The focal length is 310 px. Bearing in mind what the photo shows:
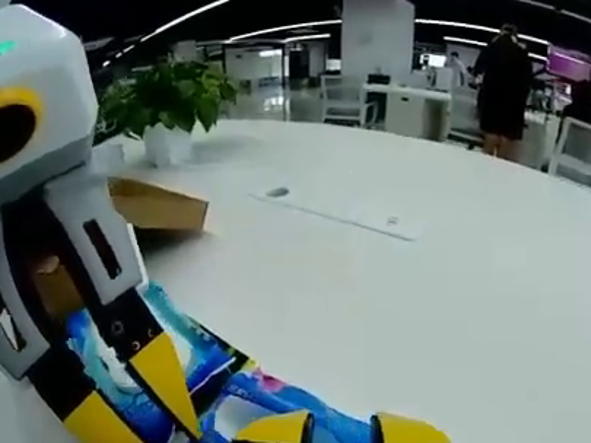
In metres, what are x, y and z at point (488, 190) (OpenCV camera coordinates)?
(0.388, -0.078, 0.544)

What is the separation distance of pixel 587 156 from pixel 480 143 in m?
1.08

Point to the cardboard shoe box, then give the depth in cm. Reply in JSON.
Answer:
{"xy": [158, 204], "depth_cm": 35.9}

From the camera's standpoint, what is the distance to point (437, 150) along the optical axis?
0.80 meters

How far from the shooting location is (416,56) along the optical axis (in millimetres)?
4862

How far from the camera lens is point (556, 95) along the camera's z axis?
2.06 metres

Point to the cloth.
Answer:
(282, 405)

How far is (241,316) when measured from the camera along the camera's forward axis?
29.1cm

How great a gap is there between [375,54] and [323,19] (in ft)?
4.19

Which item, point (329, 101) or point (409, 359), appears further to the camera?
point (329, 101)

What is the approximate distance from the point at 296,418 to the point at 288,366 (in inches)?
6.23

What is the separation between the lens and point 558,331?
8.64 inches

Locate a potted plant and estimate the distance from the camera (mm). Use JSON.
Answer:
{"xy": [162, 107], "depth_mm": 699}

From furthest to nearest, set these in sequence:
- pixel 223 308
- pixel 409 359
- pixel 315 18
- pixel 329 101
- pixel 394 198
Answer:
1. pixel 315 18
2. pixel 329 101
3. pixel 394 198
4. pixel 223 308
5. pixel 409 359

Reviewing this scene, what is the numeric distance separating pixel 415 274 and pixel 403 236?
0.271ft

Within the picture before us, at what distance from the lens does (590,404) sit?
138 mm

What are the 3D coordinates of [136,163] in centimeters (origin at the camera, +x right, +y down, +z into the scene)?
(-52.2, -20.3, 90.7)

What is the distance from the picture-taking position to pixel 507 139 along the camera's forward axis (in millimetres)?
2160

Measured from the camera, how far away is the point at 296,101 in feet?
16.53

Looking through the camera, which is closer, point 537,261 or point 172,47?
point 537,261
